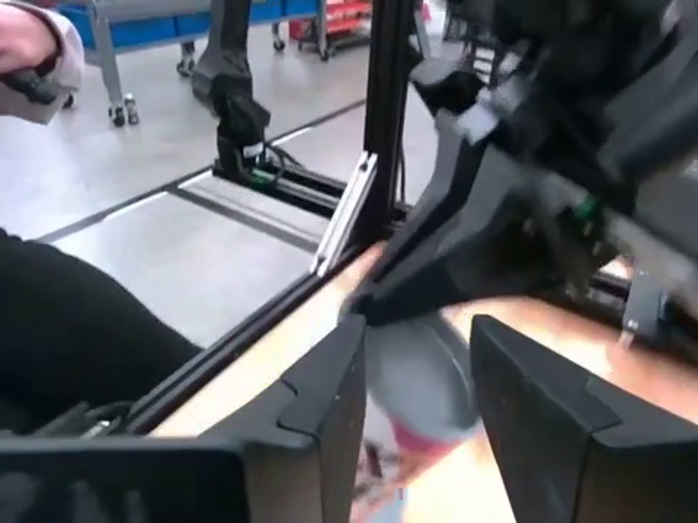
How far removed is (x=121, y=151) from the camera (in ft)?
8.608

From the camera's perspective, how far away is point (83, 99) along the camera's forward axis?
3.281m

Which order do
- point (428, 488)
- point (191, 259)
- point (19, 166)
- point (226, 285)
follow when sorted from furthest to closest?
1. point (19, 166)
2. point (191, 259)
3. point (226, 285)
4. point (428, 488)

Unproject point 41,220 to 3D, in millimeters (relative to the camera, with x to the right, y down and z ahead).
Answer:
(-1265, -171, 2028)

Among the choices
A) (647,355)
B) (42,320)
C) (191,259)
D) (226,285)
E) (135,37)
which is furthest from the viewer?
(135,37)

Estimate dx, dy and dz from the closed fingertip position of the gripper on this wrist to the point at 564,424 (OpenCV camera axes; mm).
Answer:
(12, 5, -45)

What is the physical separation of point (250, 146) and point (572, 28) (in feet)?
1.927

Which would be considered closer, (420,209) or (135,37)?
(420,209)

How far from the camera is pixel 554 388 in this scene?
6.8 centimetres

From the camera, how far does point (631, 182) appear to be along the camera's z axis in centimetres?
13.6

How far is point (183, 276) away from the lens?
1744mm

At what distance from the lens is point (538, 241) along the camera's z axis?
0.537 ft

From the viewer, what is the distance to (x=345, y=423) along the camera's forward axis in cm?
7.2

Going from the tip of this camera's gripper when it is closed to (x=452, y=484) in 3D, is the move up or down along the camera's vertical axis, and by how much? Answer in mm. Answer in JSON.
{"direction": "down", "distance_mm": 143}

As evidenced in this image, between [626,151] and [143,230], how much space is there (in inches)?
81.48

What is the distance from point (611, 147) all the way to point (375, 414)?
111mm

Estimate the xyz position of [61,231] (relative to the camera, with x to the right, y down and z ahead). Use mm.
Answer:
(-1150, -120, 1970)

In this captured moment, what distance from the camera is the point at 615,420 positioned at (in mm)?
58

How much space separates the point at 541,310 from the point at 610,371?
9.4 centimetres

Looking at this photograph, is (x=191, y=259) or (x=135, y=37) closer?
(x=191, y=259)

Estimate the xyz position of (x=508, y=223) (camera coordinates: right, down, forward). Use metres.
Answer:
(0.055, -0.013, 0.159)

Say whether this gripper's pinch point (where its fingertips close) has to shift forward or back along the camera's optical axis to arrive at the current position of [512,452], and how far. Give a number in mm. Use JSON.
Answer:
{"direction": "back", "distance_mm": 26}

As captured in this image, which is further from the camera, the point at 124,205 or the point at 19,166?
the point at 19,166

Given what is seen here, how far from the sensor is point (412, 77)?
223 mm

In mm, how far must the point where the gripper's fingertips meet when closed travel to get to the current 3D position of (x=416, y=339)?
70

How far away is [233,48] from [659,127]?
22.74 inches
